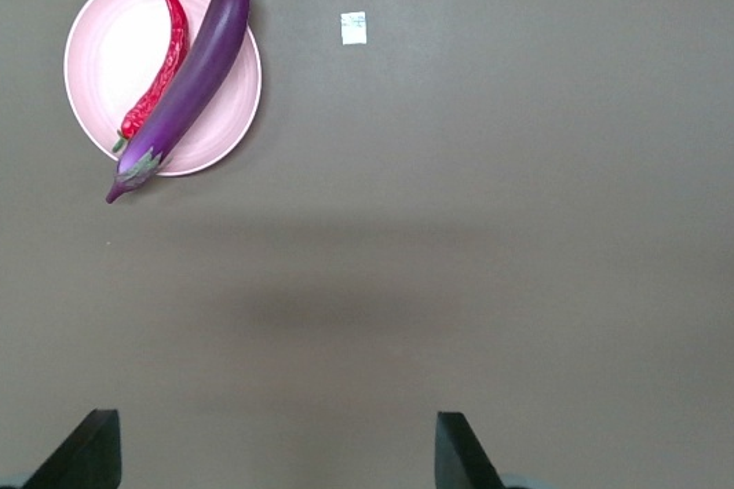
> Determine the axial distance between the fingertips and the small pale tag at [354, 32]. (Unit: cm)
approx. 38.7 cm
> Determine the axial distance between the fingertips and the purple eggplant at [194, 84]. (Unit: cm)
approx. 34.1 cm
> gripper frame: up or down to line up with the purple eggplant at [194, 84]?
up
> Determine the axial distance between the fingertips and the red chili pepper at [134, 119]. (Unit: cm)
approx. 37.9 cm
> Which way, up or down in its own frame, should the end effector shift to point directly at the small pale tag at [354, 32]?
up
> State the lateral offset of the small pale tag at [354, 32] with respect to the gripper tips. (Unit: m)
right by 0.050 m
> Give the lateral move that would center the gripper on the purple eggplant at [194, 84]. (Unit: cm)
left by 10.0 cm
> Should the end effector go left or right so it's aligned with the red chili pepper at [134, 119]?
left
